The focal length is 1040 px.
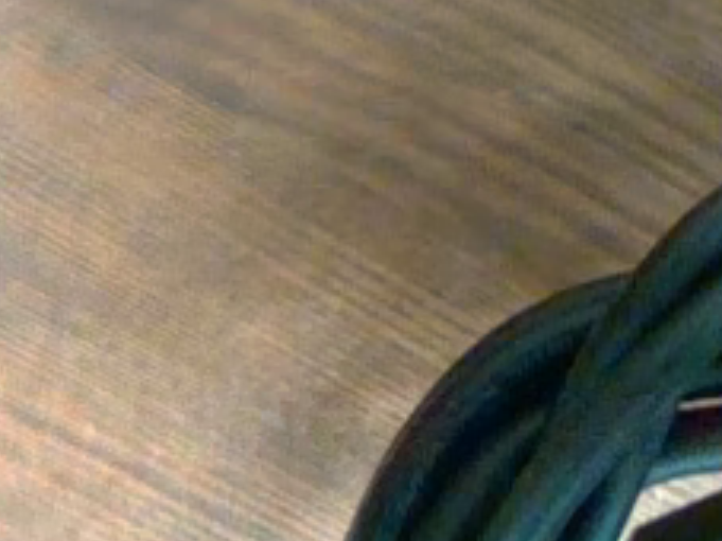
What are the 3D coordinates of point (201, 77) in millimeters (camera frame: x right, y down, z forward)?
(-26, -31, 173)

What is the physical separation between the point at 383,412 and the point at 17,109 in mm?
78

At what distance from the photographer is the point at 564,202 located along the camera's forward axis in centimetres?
17.9

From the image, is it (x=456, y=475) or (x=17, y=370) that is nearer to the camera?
(x=456, y=475)

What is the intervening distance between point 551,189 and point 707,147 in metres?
0.028

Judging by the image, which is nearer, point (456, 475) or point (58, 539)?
point (456, 475)

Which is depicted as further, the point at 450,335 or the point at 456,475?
the point at 450,335

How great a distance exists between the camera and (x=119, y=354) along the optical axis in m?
0.177

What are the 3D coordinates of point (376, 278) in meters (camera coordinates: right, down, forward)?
(0.003, 0.002, 0.178)

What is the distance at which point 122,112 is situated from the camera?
0.173 metres

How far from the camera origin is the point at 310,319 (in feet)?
0.586

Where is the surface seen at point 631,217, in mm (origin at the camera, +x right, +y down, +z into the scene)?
(47, -9, 179)

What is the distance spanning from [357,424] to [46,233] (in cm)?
6.1

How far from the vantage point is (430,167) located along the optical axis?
0.579 ft

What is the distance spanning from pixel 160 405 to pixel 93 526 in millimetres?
25

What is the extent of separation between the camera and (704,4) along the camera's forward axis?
0.176m

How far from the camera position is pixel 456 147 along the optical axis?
0.176 m

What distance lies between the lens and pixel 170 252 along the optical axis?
0.176m

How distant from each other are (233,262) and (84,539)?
5.6 centimetres

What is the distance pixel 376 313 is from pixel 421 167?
26mm

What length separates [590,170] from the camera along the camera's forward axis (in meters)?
0.178
